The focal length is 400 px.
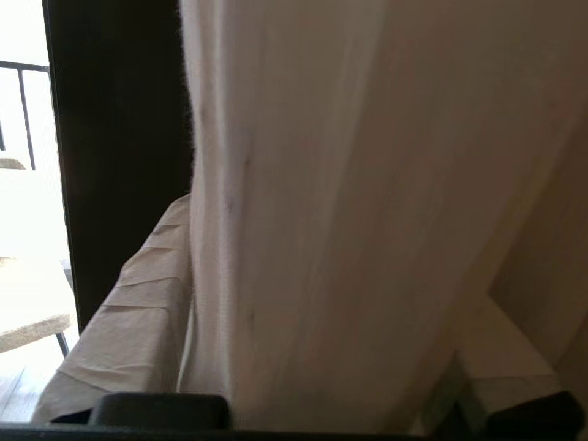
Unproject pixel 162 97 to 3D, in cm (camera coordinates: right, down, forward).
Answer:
(-9.8, -9.1, 28.8)

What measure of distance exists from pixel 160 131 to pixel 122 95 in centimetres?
3.6

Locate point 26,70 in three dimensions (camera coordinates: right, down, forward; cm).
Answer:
(-119.6, -67.2, 167.2)

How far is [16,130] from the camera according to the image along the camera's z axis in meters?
1.749

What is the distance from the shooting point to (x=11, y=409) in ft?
4.497

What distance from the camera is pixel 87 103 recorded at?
267mm

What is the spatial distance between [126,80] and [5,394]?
5.557ft

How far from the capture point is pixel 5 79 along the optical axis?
5.468 feet

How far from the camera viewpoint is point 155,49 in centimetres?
27.7

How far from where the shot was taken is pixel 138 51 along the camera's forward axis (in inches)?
10.77

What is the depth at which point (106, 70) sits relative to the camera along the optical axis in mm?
268

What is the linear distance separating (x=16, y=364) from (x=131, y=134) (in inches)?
68.59

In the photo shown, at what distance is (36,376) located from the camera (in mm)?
1506

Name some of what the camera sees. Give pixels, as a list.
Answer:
- curtain (356,154)
- black door post (117,154)
